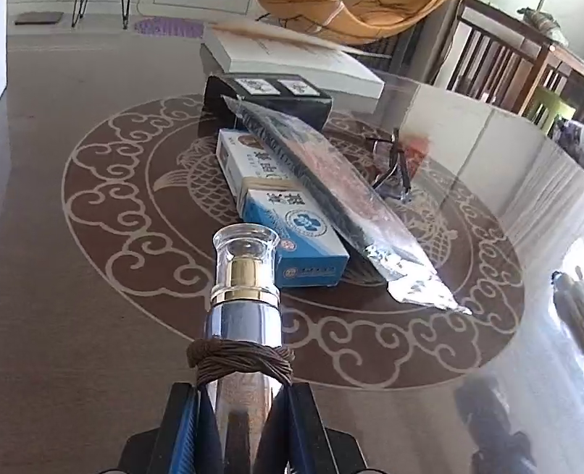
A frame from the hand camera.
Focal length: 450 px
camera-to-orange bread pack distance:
not in the image
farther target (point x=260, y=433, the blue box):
the blue box
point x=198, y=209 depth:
273 millimeters
